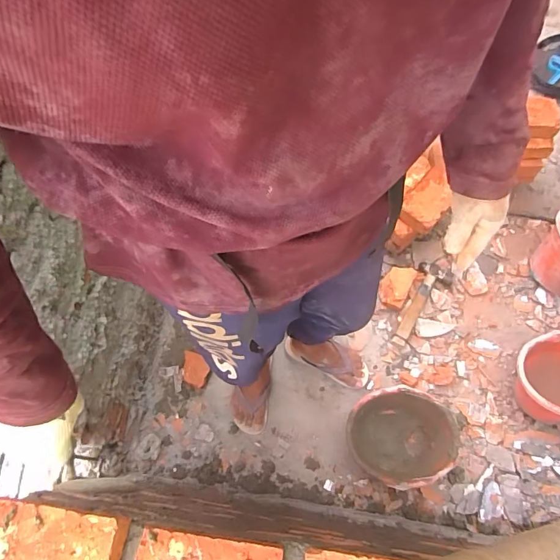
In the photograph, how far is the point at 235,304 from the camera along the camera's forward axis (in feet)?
1.484

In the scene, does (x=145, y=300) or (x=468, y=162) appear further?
(x=145, y=300)

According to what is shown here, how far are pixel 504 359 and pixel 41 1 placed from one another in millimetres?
1324

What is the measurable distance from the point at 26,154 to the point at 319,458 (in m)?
1.015

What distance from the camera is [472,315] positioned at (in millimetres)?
1274

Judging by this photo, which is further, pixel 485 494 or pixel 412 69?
pixel 485 494

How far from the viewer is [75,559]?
1.777 ft

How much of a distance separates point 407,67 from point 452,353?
112.3cm

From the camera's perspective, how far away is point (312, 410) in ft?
3.786

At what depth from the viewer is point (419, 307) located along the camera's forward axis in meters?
1.256

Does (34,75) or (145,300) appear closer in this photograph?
(34,75)

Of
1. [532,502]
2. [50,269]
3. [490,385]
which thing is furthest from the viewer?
[490,385]

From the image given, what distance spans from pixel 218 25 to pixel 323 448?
1101mm

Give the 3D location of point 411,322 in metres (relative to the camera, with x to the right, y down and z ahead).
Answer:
(0.387, 0.129, 1.243)

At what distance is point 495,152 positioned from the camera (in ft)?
1.534

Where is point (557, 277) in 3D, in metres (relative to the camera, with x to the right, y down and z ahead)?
(0.814, -0.003, 1.243)

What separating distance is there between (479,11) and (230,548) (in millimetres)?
613

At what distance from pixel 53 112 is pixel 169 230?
0.109m

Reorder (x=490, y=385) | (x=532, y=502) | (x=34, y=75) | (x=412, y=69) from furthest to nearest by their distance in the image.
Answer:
(x=490, y=385) → (x=532, y=502) → (x=412, y=69) → (x=34, y=75)

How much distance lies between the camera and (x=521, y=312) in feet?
4.185

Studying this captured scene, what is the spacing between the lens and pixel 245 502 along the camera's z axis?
98.3cm

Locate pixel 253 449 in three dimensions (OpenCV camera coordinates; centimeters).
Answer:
(-7.2, 46.3, 111.8)

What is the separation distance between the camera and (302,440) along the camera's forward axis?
1120 millimetres
